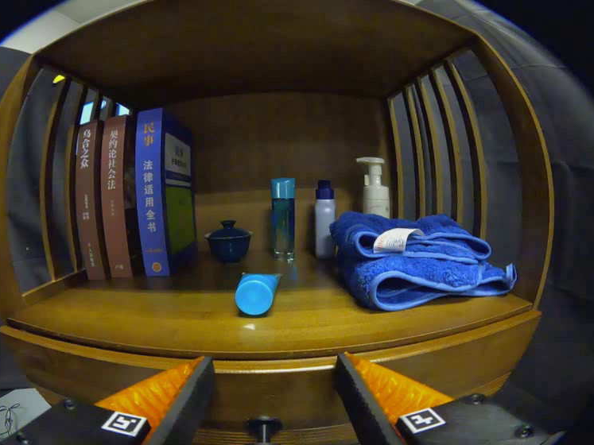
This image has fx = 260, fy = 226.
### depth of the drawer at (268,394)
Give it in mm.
Around 121 mm

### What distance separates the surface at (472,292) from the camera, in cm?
Around 20.8 cm

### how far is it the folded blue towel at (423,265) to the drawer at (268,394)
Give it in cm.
Around 17.1 cm

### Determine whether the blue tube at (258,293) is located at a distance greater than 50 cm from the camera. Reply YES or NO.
NO

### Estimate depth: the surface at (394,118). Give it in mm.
Around 478 mm

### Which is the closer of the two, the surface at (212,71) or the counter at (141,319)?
The counter at (141,319)

